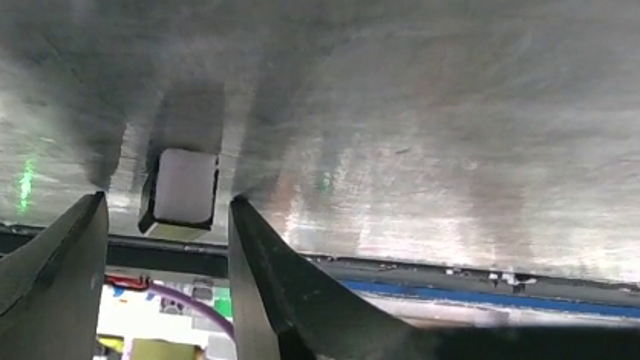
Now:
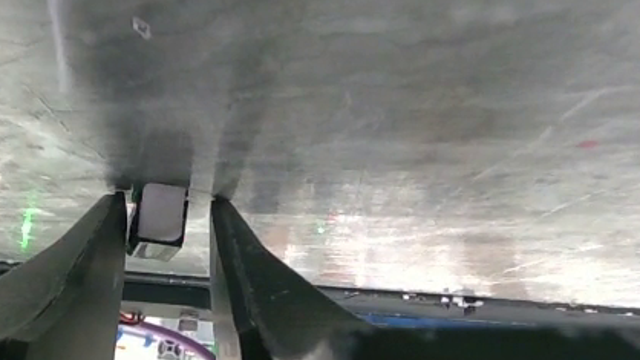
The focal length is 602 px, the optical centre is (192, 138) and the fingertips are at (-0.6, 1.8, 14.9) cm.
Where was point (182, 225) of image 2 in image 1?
[212, 203]
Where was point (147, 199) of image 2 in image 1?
[167, 170]
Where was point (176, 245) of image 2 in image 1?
[203, 228]
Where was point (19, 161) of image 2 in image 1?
[14, 120]
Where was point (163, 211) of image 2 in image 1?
[187, 185]
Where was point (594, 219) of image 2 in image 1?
out of view
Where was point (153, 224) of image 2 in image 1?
[174, 201]
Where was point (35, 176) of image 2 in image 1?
[36, 138]
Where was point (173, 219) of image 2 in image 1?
[200, 196]
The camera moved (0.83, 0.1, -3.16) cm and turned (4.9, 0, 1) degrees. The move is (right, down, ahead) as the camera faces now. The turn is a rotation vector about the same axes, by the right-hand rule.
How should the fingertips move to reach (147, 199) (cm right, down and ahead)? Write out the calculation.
Match in image 1: (167, 170)
Lens distortion: small
Without the rotation = (167, 170) rotated by (-4.9, 0, -1) degrees = (168, 222)
Parallax in y = 222 - 199 = 23 px
Pixels from centre = 222 - 138 = 84 px
Depth = (focal length * move down - pixels from centre * move ahead) / parallax = (602 * 0.1 - 84 * (-3.16)) / 23 = (60.2 - (-265.44)) / 23 = 325.64 / 23 = 14.2 cm
Right of the camera = (x - centre x) * depth / focal length = (147 - 192) * 14.2 / 602 = -1.1 cm
Down from the camera = (y - centre y) * depth / focal length = (199 - 138) * 14.2 / 602 = 1.4 cm
From the fingertips = (right, down, depth) - fingertips = (-1.1, 1.4, 14.2) - (-0.6, 1.8, 14.9) = (-0.5, -0.4, -0.7) cm
Is that point where the fingertips would close? yes
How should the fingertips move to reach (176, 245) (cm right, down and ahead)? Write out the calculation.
Match in image 1: (203, 228)
Lens distortion: small
Without the rotation = (203, 228) rotated by (-4.9, 0, -1) degrees = (205, 281)
Parallax in y = 281 - 245 = 36 px
Pixels from centre = 281 - 138 = 143 px
Depth = (focal length * move down - pixels from centre * move ahead) / parallax = (602 * 0.1 - 143 * (-3.16)) / 36 = (60.2 - (-451.88)) / 36 = 512.08 / 36 = 14.2 cm
Right of the camera = (x - centre x) * depth / focal length = (176 - 192) * 14.2 / 602 = -0.4 cm
Down from the camera = (y - centre y) * depth / focal length = (245 - 138) * 14.2 / 602 = 2.5 cm
From the fingertips = (right, down, depth) - fingertips = (-0.4, 2.5, 14.2) - (-0.6, 1.8, 14.9) = (0.2, 0.7, -0.7) cm
Is that point where the fingertips would close? yes
